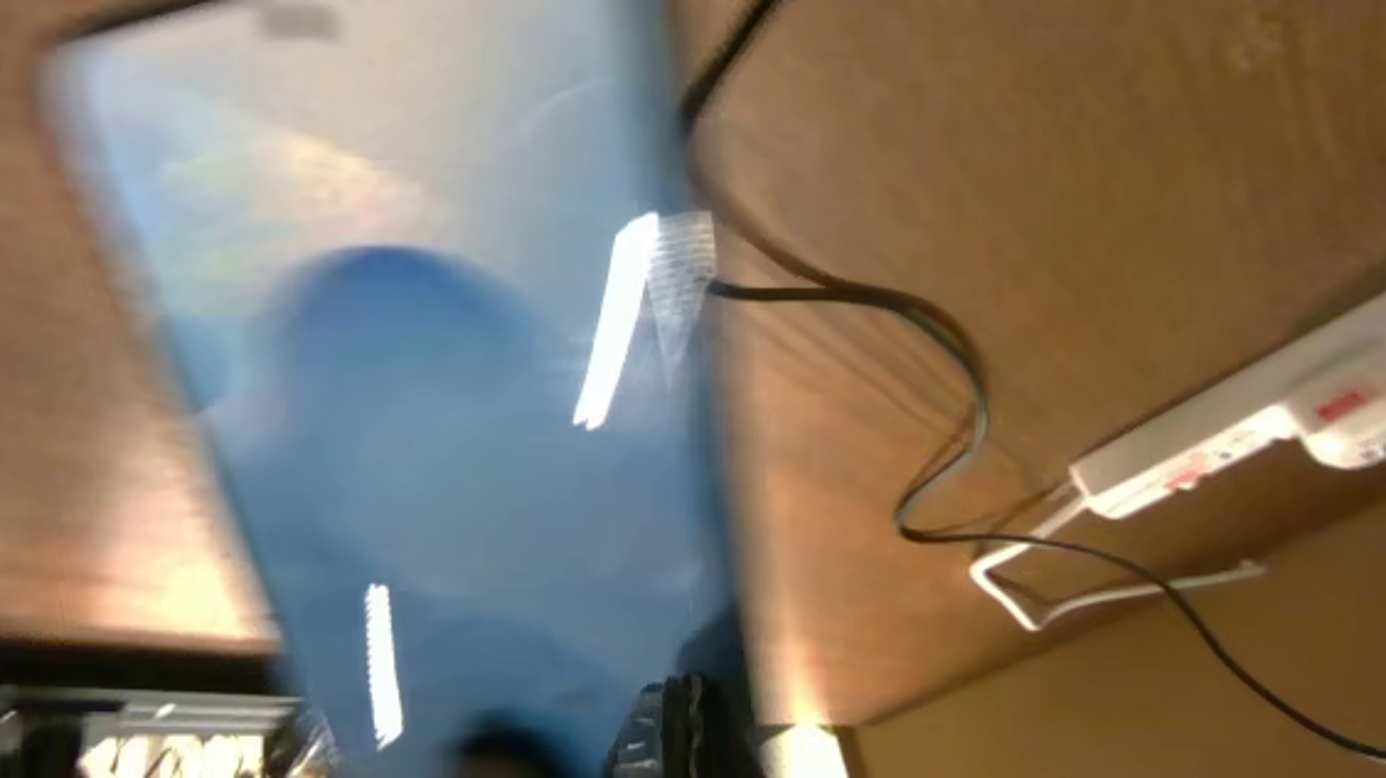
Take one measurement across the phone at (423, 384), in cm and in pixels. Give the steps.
Actual size ≈ 17.9 cm
Opposite edges: (218, 473), (710, 260)
Apparent size = sqrt((710 - 218)^2 + (473 - 260)^2) = 536 px
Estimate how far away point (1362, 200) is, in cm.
31.7
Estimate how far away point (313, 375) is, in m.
0.244
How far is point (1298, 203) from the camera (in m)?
0.308
